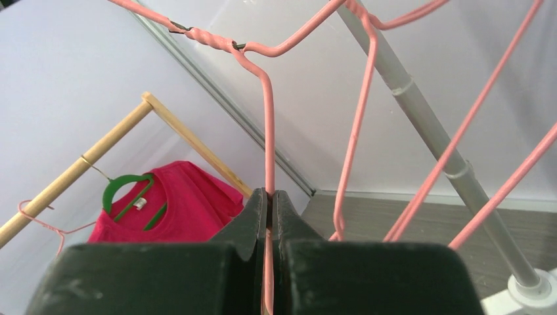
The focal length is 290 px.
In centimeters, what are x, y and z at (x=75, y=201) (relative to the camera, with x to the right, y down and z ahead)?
(-46.2, 9.5, 65.3)

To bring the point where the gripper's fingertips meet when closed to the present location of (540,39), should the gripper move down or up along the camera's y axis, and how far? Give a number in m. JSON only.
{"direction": "up", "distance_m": 0.156}

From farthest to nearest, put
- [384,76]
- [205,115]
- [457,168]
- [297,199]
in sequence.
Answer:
[297,199], [205,115], [457,168], [384,76]

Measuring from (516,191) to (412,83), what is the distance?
15.58 inches

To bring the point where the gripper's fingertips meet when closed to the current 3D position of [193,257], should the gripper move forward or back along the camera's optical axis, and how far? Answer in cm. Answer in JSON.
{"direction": "back", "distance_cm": 11.6}

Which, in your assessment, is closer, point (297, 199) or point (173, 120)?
point (173, 120)

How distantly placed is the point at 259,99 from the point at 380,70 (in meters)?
0.56

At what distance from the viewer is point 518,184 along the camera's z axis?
47.8cm

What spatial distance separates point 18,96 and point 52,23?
0.20m

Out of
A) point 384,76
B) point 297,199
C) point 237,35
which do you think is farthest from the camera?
point 297,199

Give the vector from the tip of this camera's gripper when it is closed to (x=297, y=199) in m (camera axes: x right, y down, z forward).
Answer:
(0.077, 0.112, 0.801)

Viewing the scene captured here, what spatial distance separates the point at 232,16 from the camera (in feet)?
1.97

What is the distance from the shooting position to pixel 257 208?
0.364ft

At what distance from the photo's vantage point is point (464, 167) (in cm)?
29.2

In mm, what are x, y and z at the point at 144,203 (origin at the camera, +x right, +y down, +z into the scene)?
(-307, 100, 663)

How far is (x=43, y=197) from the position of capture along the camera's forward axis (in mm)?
565

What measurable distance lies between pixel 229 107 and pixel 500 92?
67.6cm

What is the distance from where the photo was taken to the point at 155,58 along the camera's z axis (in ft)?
2.63

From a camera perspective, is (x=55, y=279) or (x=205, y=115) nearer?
(x=55, y=279)

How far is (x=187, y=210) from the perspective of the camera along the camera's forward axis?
0.72 m

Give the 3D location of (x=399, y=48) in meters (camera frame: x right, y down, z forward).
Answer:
(0.189, -0.171, 0.431)

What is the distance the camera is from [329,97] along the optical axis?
1.997 feet

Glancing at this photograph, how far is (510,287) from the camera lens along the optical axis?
39.1 centimetres

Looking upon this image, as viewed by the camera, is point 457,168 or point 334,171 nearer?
point 457,168

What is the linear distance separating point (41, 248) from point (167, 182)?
0.968 feet

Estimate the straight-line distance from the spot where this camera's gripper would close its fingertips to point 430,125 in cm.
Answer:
20.4

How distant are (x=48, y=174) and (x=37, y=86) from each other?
206 mm
